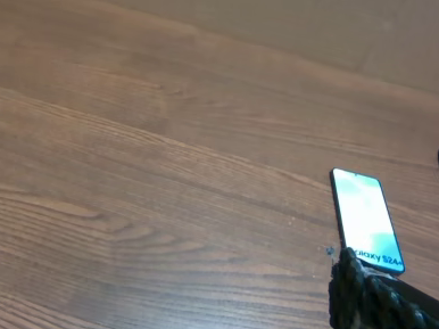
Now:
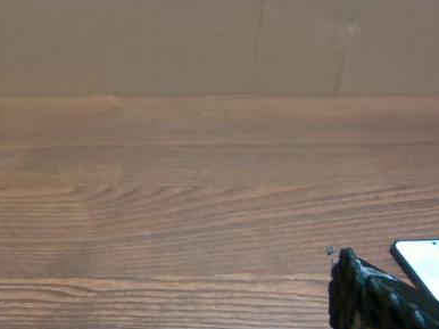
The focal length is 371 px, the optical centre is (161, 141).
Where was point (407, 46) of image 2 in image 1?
[424, 50]
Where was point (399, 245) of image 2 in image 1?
[335, 170]
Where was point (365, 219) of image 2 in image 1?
[326, 154]
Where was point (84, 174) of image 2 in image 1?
[166, 79]
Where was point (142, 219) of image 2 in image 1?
[197, 115]
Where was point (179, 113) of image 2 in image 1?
[236, 53]
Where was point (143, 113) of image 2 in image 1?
[211, 46]
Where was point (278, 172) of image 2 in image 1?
[287, 113]
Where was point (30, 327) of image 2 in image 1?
[133, 148]
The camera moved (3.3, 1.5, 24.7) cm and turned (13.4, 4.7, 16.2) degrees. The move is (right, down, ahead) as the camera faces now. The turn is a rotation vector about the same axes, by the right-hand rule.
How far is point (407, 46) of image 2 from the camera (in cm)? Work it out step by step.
In image 1: (424, 50)
Lens distortion: small
Without the rotation = (424, 50) rotated by (-13.4, -4.7, -16.2) degrees = (350, 81)
Parallax in x = 350 - 407 = -57 px
Pixels from centre = 350 - 161 = 189 px
Depth = (focal length · move right - pixels from centre · move ahead) / parallax = (371 · 3.3 - 189 · 24.7) / (-57) = (1224.3 - 4668.3) / (-57) = -3444 / (-57) = 60.4 cm
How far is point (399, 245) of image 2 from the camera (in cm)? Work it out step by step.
In image 1: (335, 170)
Lens distortion: small
Without the rotation = (335, 170) rotated by (-13.4, -4.7, -16.2) degrees = (317, 210)
Parallax in x = 317 - 399 = -82 px
Pixels from centre = 317 - 161 = 156 px
Depth = (focal length · move right - pixels from centre · move ahead) / parallax = (371 · 3.3 - 156 · 24.7) / (-82) = (1224.3 - 3853.2) / (-82) = -2628.9 / (-82) = 32.1 cm
